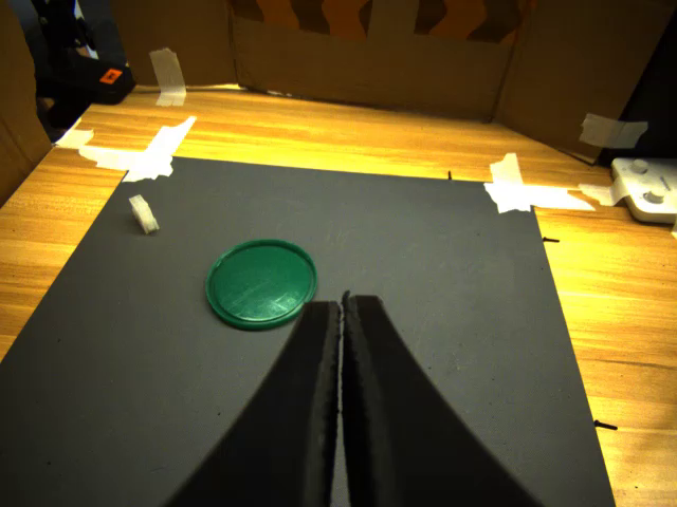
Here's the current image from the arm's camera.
The Euclidean distance from pixel (124, 211) to the green lid at (260, 284) measures 134 millimetres.
Seen from the camera, pixel (124, 211) lies at a depth of 486 millimetres.
Between pixel (584, 456) and pixel (298, 222), the distance is 250 millimetres.
